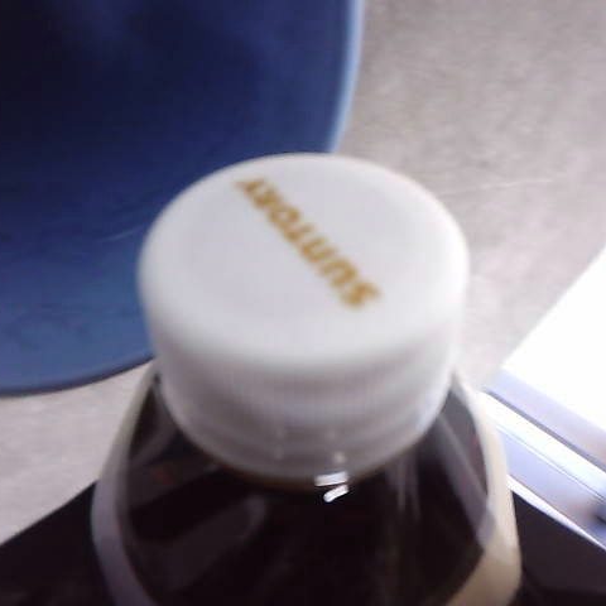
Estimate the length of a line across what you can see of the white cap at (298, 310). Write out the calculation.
Actual size ≈ 4.2 cm
Edge pixels: (278, 479), (317, 154)
Size in pixels = √((317 − 278)² + (479 − 154)²) = 327 px
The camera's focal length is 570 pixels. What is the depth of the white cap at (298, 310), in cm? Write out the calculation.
Distance from the camera = focal length × actual size / size in pixels = 570 × 4.2 / 327 = 7.3 cm
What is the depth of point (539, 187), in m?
0.473
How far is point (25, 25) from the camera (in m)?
0.147
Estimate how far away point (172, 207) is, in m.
0.069
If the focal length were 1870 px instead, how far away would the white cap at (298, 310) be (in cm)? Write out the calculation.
Distance from the camera = focal length × actual size / size in pixels = 1870 × 4.2 / 327 = 24.0 cm
